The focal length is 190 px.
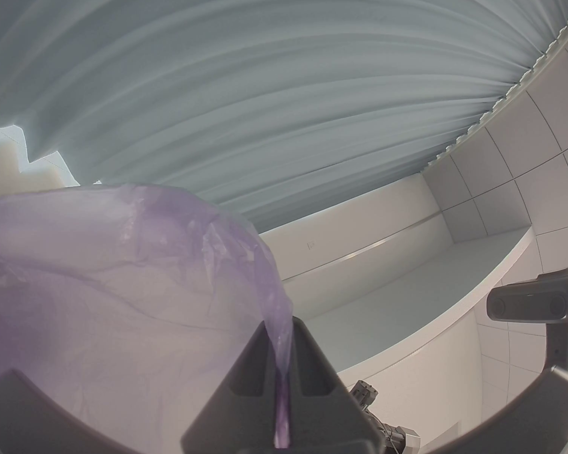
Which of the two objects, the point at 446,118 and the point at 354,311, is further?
the point at 354,311

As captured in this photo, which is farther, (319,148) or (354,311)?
(354,311)

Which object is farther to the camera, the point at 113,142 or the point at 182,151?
the point at 182,151

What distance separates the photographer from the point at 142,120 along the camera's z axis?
1.349 ft

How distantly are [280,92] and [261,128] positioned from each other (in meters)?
0.168

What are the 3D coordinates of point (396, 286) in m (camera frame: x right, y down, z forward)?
(1.181, 0.628, 1.835)

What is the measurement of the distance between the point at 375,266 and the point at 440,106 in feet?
5.217

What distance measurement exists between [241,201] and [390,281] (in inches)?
69.56

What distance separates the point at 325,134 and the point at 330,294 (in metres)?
1.606

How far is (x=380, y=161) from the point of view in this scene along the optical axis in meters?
1.270

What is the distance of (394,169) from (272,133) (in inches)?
54.53

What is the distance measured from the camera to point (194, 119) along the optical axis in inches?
18.27

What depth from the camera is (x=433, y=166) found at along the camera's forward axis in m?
1.829

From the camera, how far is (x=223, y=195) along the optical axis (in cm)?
100.1

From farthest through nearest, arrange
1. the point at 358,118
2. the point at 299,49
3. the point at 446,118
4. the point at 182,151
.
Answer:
the point at 446,118, the point at 358,118, the point at 182,151, the point at 299,49

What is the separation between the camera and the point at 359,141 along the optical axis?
96.7 cm

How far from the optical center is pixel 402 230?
1.991 meters

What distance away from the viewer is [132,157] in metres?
0.492

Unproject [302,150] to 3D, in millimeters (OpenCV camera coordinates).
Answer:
(91, -363, 884)

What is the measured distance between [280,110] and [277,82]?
12.5cm

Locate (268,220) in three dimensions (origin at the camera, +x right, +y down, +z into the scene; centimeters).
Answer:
(-13.6, -5.5, 167.2)

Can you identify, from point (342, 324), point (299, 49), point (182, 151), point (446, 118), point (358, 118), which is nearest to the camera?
point (299, 49)

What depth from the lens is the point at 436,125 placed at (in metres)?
1.018
